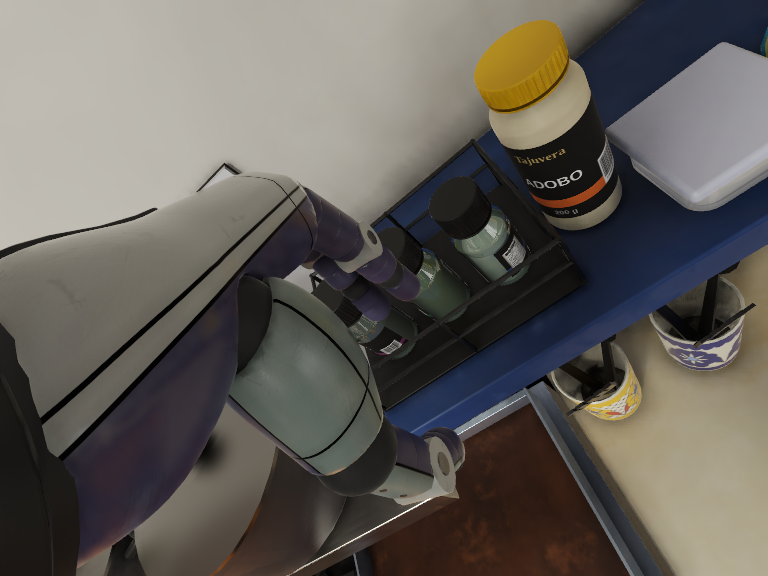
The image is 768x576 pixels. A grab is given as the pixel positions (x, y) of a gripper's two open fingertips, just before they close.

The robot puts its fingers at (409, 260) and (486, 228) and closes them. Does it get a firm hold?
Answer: No

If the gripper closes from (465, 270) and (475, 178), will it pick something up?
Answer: Yes

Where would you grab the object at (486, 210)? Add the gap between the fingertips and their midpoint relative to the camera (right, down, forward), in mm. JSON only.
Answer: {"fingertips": [[440, 247], [504, 194]], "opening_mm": 59, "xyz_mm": [65, -49, 305]}

